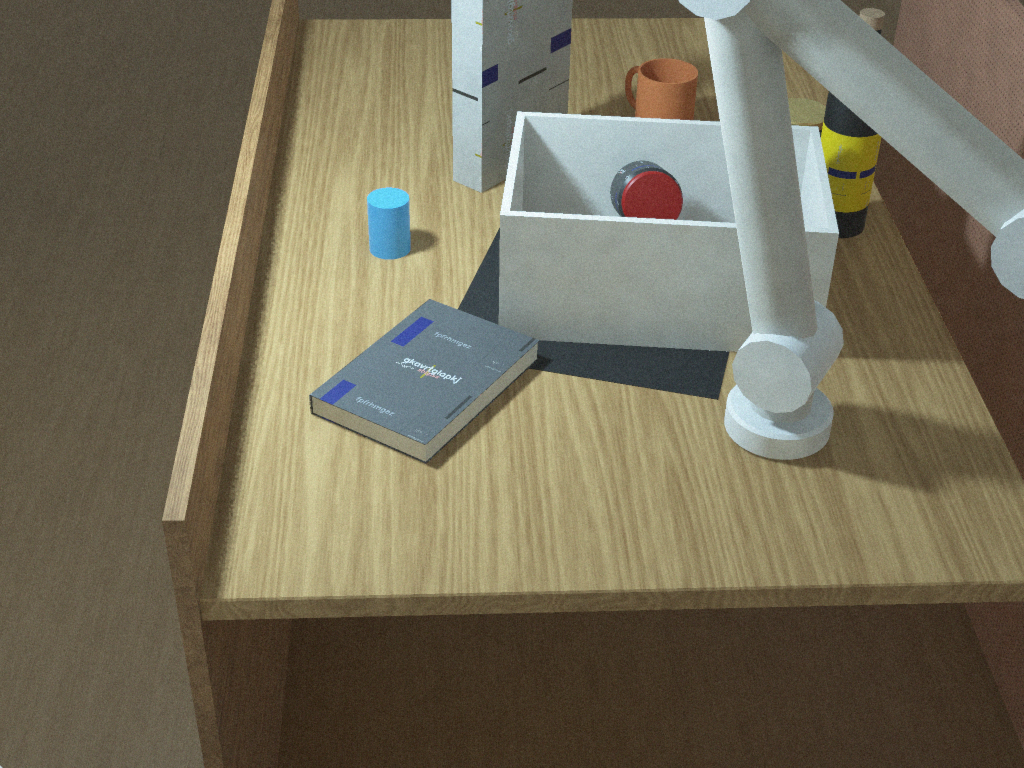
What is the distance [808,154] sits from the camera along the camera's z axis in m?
1.837

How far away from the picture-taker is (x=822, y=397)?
5.290 feet

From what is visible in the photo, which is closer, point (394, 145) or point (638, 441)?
point (638, 441)

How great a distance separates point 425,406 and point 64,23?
2.846m

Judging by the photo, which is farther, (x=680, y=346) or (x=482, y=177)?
(x=482, y=177)

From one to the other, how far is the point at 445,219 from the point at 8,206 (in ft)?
5.293

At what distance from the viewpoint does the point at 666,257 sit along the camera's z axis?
1667mm

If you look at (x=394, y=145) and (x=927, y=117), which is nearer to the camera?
(x=927, y=117)

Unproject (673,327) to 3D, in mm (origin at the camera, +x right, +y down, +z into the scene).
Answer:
(191, -67, 1724)

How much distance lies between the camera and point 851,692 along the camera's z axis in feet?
7.016

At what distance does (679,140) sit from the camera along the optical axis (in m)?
1.853

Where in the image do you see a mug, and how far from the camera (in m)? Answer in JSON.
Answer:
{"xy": [663, 89], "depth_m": 2.097}

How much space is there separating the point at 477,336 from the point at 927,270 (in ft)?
3.409

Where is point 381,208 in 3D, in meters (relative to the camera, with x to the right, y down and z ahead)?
(-0.165, -0.222, 1.846)

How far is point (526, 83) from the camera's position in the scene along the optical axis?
2.011m

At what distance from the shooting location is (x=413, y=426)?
1.571m

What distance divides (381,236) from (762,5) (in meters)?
0.688

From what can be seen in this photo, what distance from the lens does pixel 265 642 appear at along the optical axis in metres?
1.904

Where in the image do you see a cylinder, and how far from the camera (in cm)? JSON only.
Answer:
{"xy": [389, 223], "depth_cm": 185.8}
